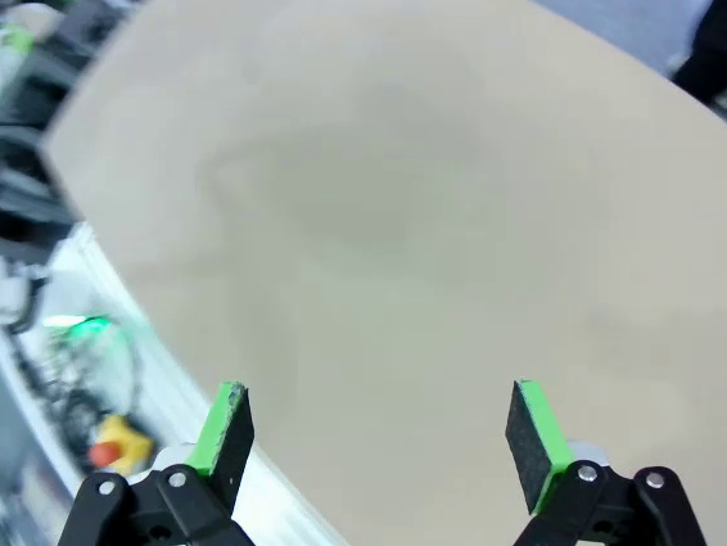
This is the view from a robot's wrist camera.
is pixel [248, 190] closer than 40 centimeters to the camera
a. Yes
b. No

b.

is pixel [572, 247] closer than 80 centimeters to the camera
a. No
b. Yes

b.

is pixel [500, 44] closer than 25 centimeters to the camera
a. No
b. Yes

a.

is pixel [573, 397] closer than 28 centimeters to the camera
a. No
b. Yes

a.

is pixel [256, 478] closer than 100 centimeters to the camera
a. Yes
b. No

a.

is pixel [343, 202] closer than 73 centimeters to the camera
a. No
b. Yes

b.

